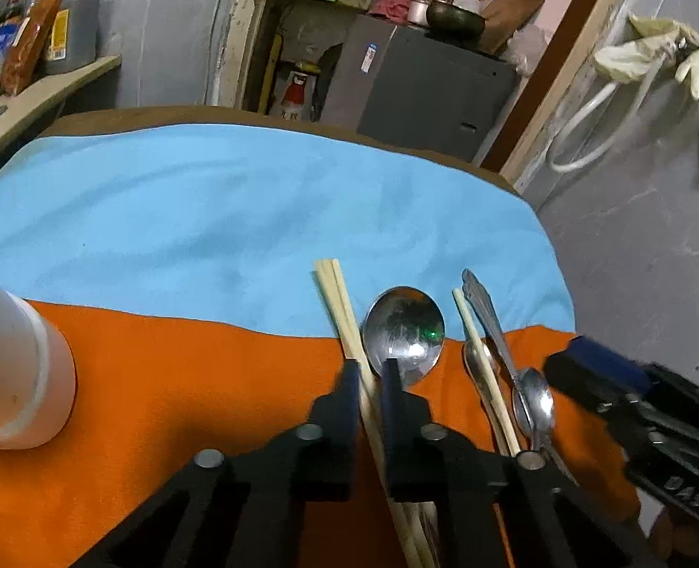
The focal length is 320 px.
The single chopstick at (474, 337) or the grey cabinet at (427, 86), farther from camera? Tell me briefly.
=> The grey cabinet, I'd say.
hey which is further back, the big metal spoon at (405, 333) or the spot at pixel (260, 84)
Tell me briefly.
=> I'd go with the spot at pixel (260, 84).
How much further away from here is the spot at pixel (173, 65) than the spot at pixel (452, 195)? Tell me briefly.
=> by 0.187 m
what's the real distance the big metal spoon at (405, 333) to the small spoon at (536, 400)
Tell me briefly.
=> The distance is about 0.089 m.
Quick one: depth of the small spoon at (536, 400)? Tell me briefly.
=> Looks like 0.149 m.
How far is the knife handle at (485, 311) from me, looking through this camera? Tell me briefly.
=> The depth is 0.184 m.
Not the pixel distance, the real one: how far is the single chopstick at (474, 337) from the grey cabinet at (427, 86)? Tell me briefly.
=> I'd say 0.960 m.
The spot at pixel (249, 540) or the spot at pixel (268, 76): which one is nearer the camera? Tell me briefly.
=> Looks like the spot at pixel (249, 540).
